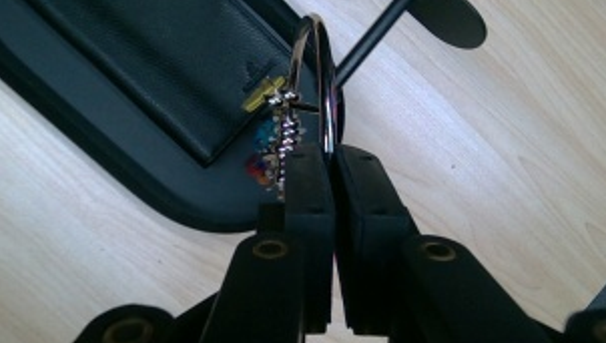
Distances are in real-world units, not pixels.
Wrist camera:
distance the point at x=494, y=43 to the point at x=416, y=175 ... 11.3 cm.
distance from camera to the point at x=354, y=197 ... 8.6 cm.
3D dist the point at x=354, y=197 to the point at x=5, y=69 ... 29.5 cm.
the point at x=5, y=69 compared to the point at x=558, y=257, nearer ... The point at x=5, y=69.
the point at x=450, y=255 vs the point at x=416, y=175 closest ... The point at x=450, y=255.
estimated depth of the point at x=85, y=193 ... 29.7 cm.
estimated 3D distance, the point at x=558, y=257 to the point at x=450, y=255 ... 32.2 cm.
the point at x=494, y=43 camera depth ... 32.2 cm.
